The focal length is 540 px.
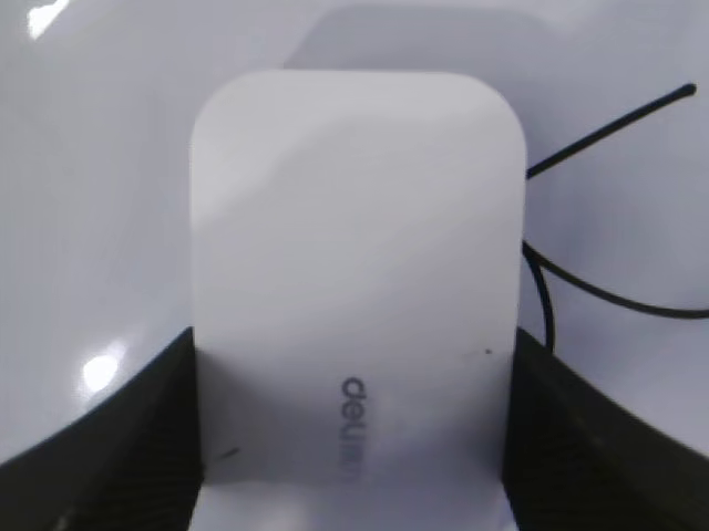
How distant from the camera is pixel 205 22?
0.416ft

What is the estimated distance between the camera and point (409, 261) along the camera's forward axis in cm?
10.2

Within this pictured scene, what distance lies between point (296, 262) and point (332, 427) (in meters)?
0.034

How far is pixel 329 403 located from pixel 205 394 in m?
0.024

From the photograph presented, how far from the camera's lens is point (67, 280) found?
14.4cm

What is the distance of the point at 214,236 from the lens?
102mm

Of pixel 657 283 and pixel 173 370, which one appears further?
pixel 657 283

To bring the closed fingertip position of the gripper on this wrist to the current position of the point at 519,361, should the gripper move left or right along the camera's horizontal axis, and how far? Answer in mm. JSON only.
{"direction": "right", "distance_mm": 31}

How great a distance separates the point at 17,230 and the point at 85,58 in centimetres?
4.8

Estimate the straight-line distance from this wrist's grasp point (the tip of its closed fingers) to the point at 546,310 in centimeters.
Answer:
5.2

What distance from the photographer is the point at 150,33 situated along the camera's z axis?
0.128 m

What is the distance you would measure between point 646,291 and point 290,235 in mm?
89

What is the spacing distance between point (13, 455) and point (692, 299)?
190 mm

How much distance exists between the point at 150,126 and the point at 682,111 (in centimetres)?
12.3

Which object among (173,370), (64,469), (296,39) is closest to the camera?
(64,469)

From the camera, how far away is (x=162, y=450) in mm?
83

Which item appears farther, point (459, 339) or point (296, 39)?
point (296, 39)

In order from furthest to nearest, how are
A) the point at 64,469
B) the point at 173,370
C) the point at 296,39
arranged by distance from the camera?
the point at 296,39, the point at 173,370, the point at 64,469

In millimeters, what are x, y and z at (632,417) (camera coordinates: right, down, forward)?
(41, 26, 82)

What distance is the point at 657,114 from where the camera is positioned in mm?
123

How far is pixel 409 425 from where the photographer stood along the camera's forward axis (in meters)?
0.109

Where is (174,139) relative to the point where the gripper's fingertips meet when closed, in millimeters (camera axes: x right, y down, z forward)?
(-43, -51, 12)

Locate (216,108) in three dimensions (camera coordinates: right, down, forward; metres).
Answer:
(-0.026, -0.025, 0.100)

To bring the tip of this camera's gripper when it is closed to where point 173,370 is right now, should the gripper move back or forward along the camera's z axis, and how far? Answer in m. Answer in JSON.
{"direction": "back", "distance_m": 0.028}

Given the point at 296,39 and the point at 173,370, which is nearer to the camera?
the point at 173,370

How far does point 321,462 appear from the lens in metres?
0.110

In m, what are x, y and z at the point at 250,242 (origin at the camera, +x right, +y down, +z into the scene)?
(-0.020, -0.001, 0.102)
